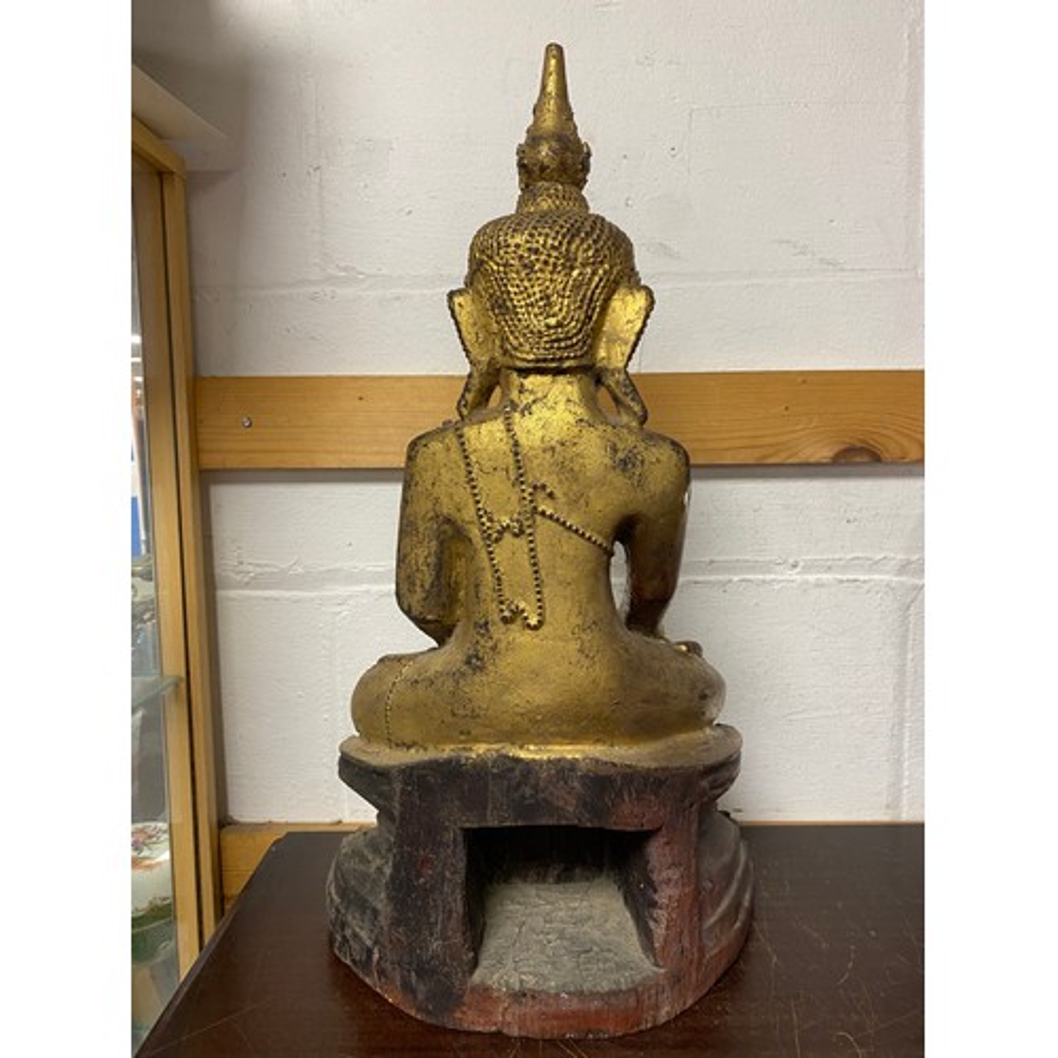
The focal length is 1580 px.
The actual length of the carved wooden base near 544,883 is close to twenty-seven centimetres.
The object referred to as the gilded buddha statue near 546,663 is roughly sixty-three centimetres long.
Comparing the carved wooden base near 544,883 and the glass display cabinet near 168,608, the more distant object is the glass display cabinet.
